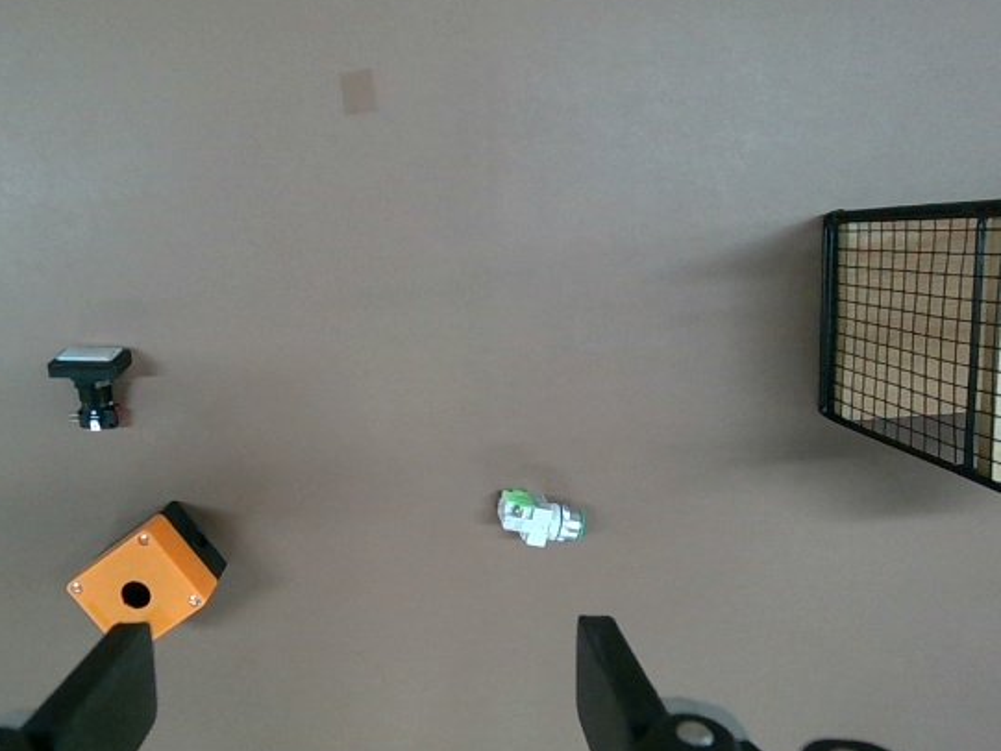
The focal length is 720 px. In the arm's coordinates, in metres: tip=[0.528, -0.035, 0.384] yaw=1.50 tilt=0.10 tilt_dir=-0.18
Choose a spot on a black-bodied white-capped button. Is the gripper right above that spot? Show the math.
Black-bodied white-capped button: pixel (91, 380)
Where the gripper would land: (406, 351)
Error right in the image ≈ -0.232 m
Error up in the image ≈ -0.011 m
Image right, in the arm's axes = (cos(yaw), sin(yaw)) = (cos(1.50), sin(1.50)) = (0.071, 0.997)
Image up, in the arm's axes = (-sin(yaw), cos(yaw)) = (-0.997, 0.071)
Move = error right × image right + error up × image up = -0.232 × (0.071, 0.997) + (-0.011) × (-0.997, 0.071) = (-0.006, -0.232) m
Target = tip + move = (0.528, -0.035) + (-0.006, -0.232) = (0.522, -0.267) m
Distance to move = √((-0.006)² + (-0.232)²) = 0.232 m
Lined up (within 0.02 m)? 0.232 ≥ 0.02, so no
